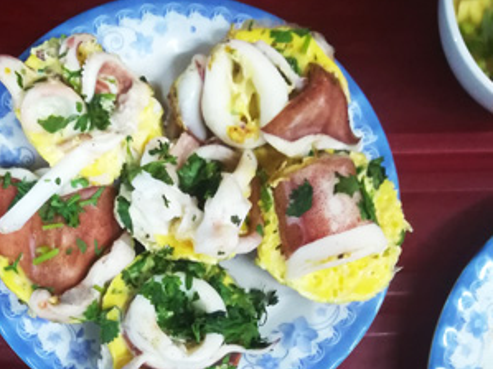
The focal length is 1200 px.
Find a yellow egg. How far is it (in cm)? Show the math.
Pixel: (348, 272)
Edge pixels: (274, 277), (411, 229)
Apparent size = √((411 − 274)² + (277 − 229)²) = 145 px
Actual size ≈ 6.4 cm
Depth = focal length × actual size / apparent size = 1200 × 6.4 / 145 = 53.0 cm
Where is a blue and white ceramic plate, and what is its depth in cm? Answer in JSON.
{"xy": [78, 346], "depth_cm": 55.7}
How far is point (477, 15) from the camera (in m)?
0.551
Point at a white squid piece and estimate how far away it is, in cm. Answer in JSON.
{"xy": [56, 180], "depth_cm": 53.0}
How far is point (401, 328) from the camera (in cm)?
58.1
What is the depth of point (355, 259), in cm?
52.2
